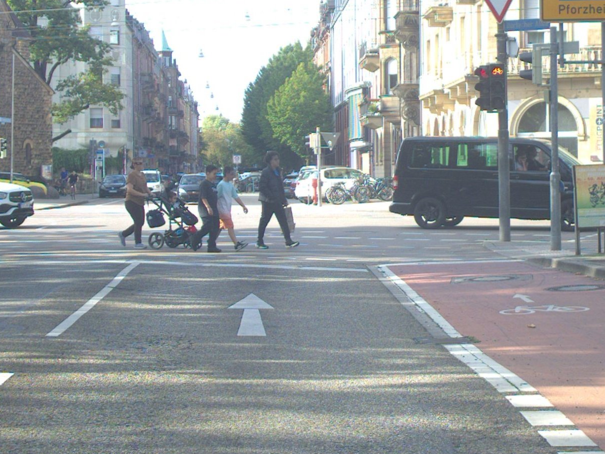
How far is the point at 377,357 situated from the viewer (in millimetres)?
13435

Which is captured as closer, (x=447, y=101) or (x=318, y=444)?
(x=318, y=444)

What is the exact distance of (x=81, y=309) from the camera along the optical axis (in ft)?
56.7

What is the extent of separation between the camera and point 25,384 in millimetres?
11652

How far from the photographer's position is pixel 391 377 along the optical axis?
12062 mm

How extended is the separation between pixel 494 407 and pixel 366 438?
132 centimetres

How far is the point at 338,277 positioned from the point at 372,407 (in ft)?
39.0

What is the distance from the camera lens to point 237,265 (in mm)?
24034

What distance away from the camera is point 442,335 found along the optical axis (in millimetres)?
15314

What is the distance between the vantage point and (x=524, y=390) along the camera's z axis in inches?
442

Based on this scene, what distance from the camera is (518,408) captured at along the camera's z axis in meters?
10.4

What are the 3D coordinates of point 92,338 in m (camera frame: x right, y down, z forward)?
(-1.80, 0.95, 14.74)

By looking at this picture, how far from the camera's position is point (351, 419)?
1000 centimetres

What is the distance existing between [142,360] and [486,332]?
3.74m

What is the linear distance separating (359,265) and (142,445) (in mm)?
15345

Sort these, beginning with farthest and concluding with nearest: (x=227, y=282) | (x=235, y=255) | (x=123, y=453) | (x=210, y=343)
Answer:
1. (x=235, y=255)
2. (x=227, y=282)
3. (x=210, y=343)
4. (x=123, y=453)

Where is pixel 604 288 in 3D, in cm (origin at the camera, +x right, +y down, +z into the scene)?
(335, 68, 1903)

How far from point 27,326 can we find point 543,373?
5405 millimetres

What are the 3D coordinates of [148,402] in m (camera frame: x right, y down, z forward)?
(-0.97, 1.09, 10.80)

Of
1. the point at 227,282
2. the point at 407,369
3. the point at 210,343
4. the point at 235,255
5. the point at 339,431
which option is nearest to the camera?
the point at 339,431

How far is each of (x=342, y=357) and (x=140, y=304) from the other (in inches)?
196

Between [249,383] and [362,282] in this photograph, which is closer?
[249,383]

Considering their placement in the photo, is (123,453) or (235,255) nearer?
(123,453)
